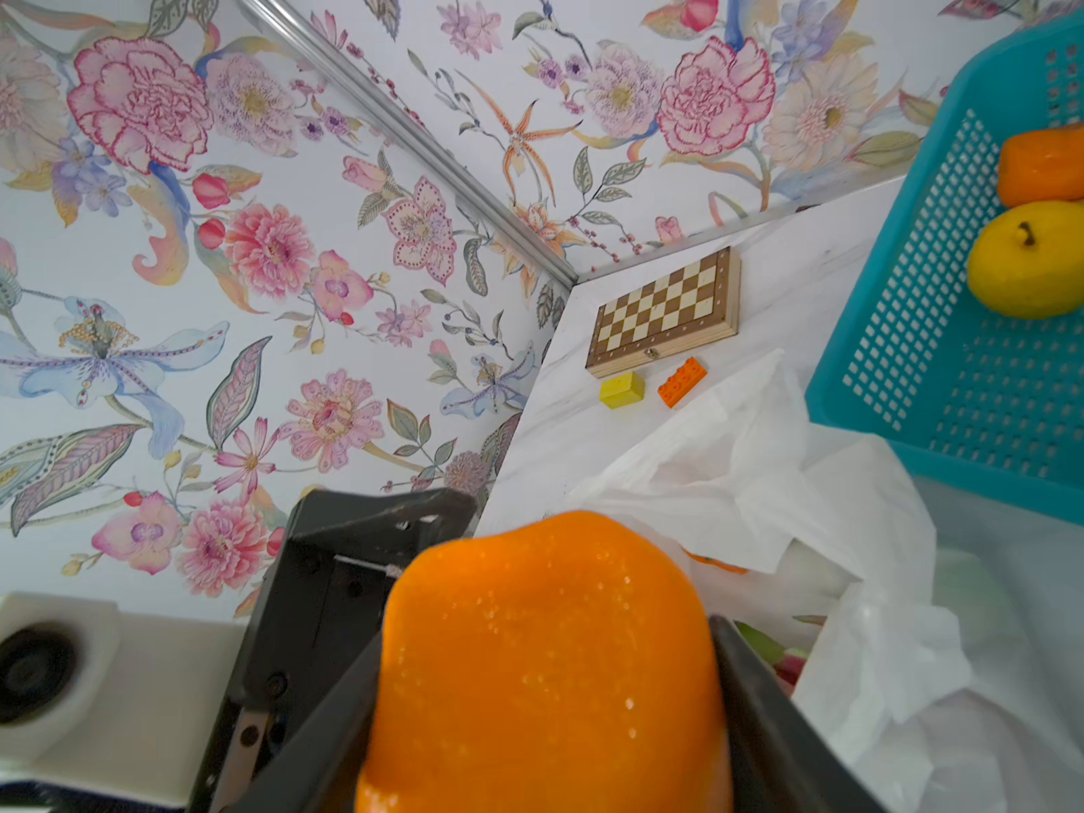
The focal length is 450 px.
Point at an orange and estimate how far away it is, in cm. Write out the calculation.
Position in the image: (551, 692)
Edge pixels: (382, 662), (715, 662)
Span in pixels = 715 - 382 = 333 px
Real span ~ 5.8 cm
Depth = focal length * real span / span in pixels = 450 * 5.8 / 333 = 7.8 cm
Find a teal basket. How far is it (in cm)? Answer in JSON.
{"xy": [1062, 416], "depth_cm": 31.8}
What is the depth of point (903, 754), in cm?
22.6
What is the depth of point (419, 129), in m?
0.80
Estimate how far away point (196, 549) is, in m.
0.62
